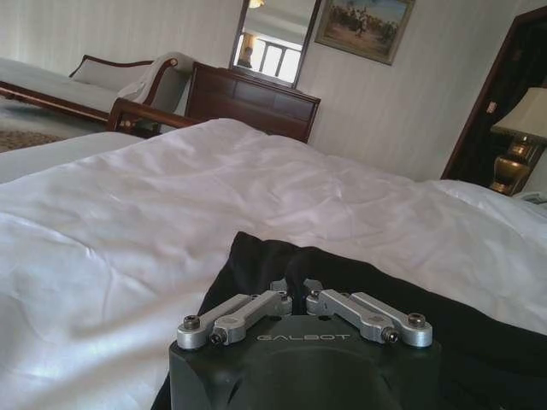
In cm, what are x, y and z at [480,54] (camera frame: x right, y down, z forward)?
(202.5, -153.7, 329.3)

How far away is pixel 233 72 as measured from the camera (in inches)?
118.00

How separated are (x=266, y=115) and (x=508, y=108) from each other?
7.761 ft

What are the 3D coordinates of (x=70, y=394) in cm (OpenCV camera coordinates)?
(-12.5, 11.3, 20.4)

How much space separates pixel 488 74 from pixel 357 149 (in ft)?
4.71

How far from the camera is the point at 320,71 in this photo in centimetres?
337.6

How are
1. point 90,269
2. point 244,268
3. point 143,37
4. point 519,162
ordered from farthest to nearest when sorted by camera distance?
point 143,37 → point 519,162 → point 244,268 → point 90,269

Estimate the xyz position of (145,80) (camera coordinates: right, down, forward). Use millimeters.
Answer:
(-1081, -1078, 2792)

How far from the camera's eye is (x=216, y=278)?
1.119ft

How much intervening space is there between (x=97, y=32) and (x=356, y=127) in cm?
277.0

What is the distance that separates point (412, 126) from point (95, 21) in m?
3.36

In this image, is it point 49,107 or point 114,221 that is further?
point 49,107

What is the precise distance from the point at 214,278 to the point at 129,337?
11.6 cm

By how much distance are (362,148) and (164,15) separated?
2383 mm

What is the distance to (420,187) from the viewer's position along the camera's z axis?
1.42 meters

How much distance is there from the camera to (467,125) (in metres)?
3.42

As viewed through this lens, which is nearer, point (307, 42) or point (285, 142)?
point (285, 142)

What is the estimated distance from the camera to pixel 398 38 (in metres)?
3.26

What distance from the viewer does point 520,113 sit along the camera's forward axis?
2206mm

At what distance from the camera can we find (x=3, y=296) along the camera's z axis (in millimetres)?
226

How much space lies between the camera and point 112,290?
281 millimetres

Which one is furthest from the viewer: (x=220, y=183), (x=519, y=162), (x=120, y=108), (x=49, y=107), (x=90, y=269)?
(x=49, y=107)

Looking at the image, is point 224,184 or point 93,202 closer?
point 93,202
